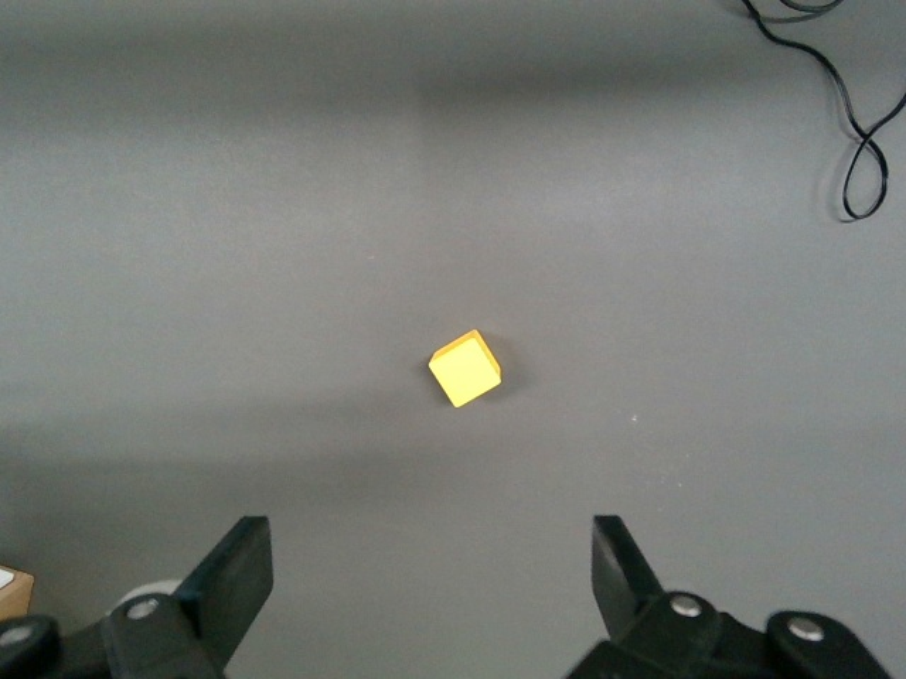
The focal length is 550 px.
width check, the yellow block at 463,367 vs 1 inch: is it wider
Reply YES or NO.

YES

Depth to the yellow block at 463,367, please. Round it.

51 centimetres

